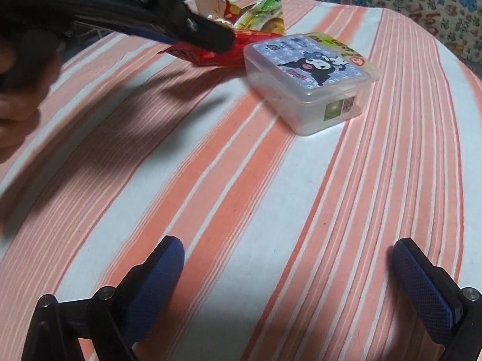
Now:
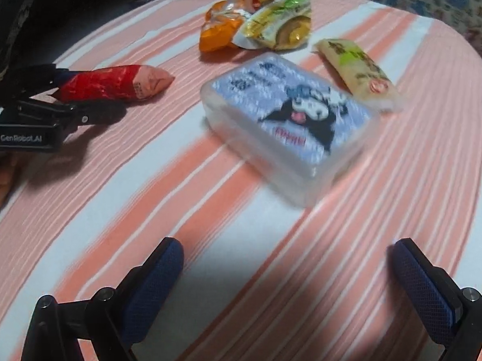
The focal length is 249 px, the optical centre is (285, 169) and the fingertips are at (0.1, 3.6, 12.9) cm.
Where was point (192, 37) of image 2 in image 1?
[169, 54]
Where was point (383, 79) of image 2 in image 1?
[358, 56]
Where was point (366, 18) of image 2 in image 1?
[324, 16]
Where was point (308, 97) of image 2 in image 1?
[318, 58]
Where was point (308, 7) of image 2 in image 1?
[280, 10]
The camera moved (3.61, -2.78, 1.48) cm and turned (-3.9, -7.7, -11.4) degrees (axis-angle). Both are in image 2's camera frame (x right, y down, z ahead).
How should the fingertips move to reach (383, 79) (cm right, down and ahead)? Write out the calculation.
Same point in image 1: (358, 56)
Lens distortion: too large to triangulate
Depth ≈ 14.7 cm
Right of the camera ≈ 6.4 cm
Down from the camera ≈ -5.9 cm
Offset = (right, down, depth) − fingertips = (6.4, -5.9, 14.7) − (0.1, 3.6, 12.9) = (6.3, -9.5, 1.8) cm
If I closed now, would that point be between the fingertips? no
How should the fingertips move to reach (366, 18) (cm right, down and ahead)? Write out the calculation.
Same point in image 1: (324, 16)
Lens distortion: large, but it has little effect on this depth
Without the rotation = (324, 16) rotated by (3.9, 7.7, 11.4) degrees = (396, 0)
Disparity in x = 396 − 366 = 30 px
Pixels from centre = 396 − 285 = 111 px
Depth = (focal length × move right − pixels from centre × move ahead) ÷ disparity = (249 × 3.61 − 111 × 1.48) ÷ 30 = (898.89 − 164.28) ÷ 30 = 734.61 ÷ 30 = 24.5 cm
Right of the camera ≈ 9.7 cm
Down from the camera ≈ -18.0 cm
Offset = (right, down, depth) − fingertips = (9.7, -18.0, 24.5) − (0.1, 3.6, 12.9) = (9.6, -21.6, 11.6) cm
If I closed now, would that point be between the fingertips? no
